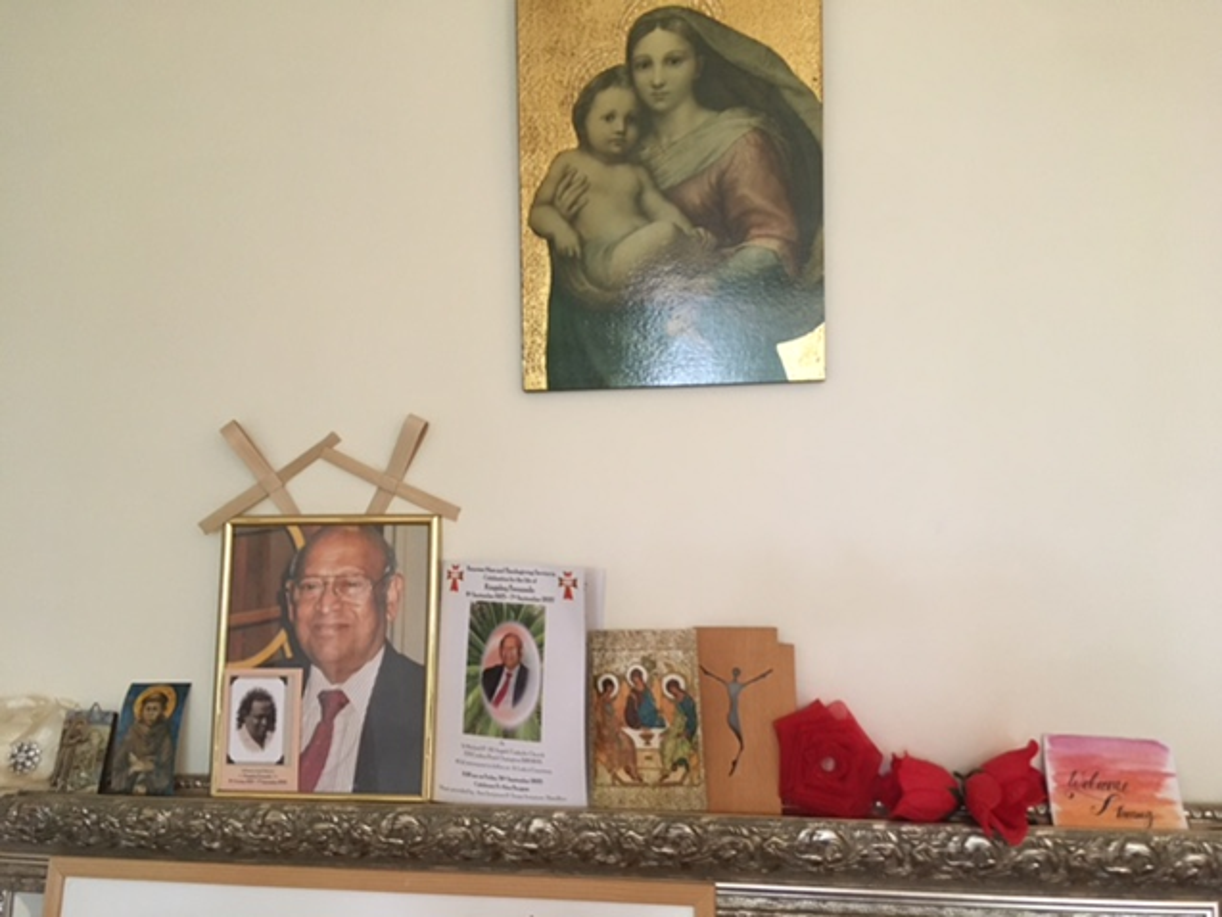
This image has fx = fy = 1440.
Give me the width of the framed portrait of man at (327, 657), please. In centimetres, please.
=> About 19.9 cm across.
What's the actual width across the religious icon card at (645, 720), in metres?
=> Looks like 0.097 m.
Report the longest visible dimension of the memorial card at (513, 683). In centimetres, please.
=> Estimated 21.2 cm.
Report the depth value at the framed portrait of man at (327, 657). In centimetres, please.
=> It's roughly 133.4 cm from the lens.
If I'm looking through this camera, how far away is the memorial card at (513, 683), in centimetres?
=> I'd estimate 129.6 cm.
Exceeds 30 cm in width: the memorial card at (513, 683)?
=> nope
